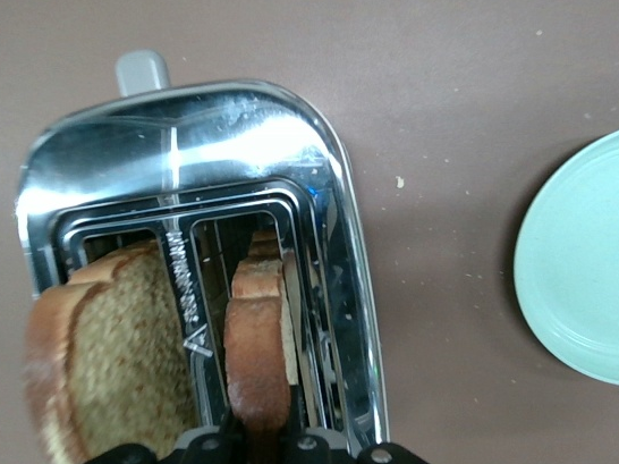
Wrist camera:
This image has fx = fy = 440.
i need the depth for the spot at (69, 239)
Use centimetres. 19
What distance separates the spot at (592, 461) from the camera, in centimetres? 38
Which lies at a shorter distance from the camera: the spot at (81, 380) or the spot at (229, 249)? spot at (81, 380)
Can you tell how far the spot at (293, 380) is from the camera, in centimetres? 15
